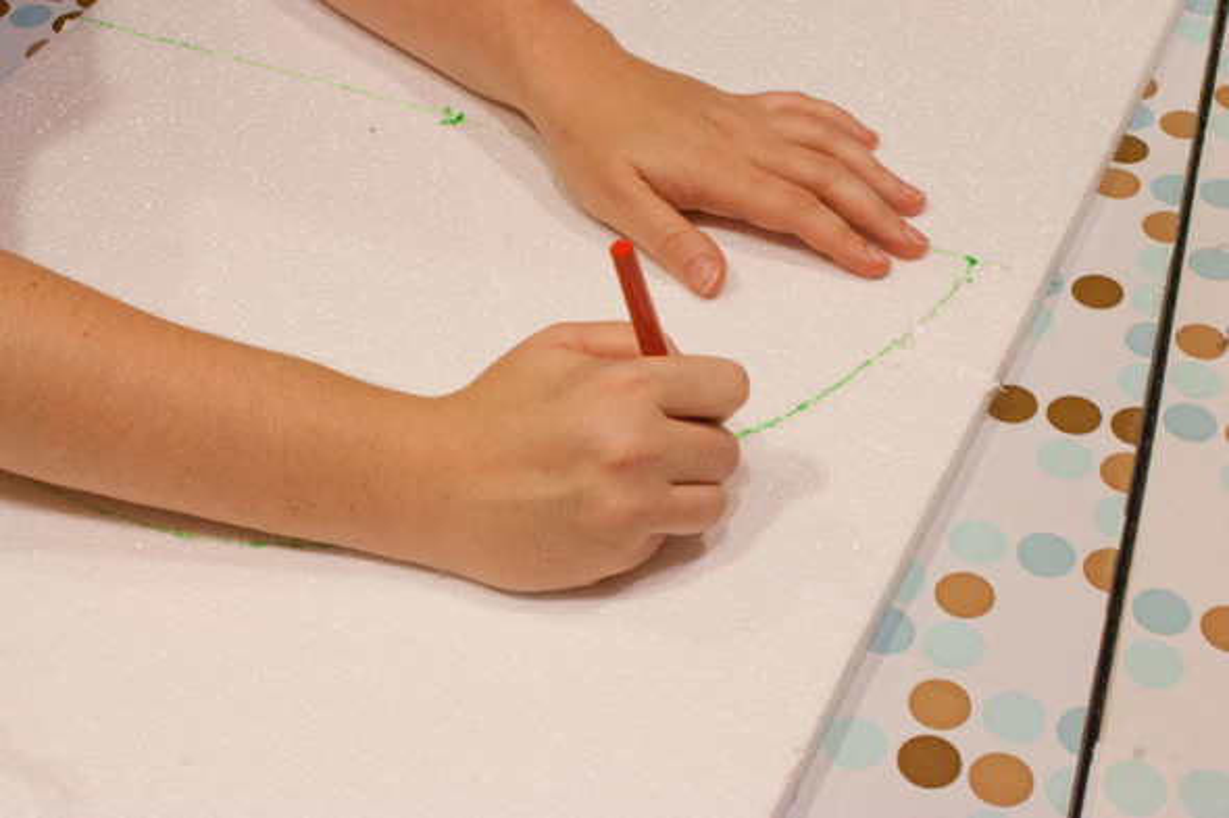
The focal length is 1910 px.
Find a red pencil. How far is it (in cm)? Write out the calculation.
Location: (638, 300)
Edge pixels: (619, 240), (657, 354)
Span in the image = √((657 - 619)² + (354 - 240)²) = 120 px
Actual span ≈ 5.0 cm
Depth = focal length · actual span / span in the image = 1910 · 5.0 / 120 = 79.6 cm
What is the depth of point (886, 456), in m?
0.857
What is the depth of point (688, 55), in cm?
102.1
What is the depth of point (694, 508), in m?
0.813
